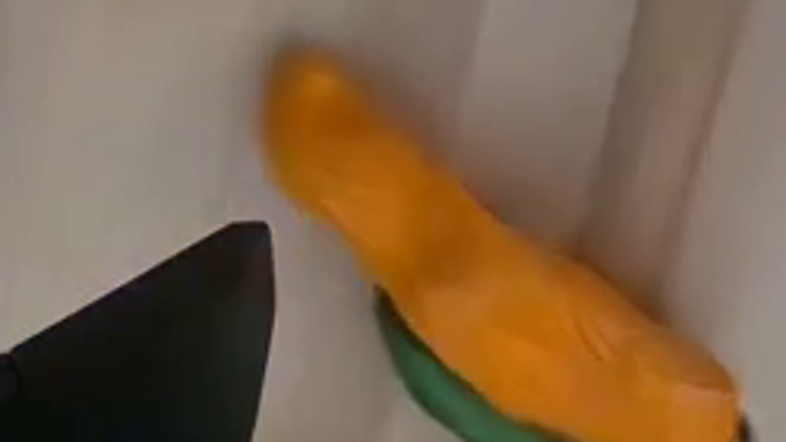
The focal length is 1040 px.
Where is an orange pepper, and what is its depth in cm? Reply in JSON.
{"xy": [516, 314], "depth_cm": 19.3}
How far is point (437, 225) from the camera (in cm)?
18.9
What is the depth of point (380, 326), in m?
0.219
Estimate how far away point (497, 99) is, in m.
0.210
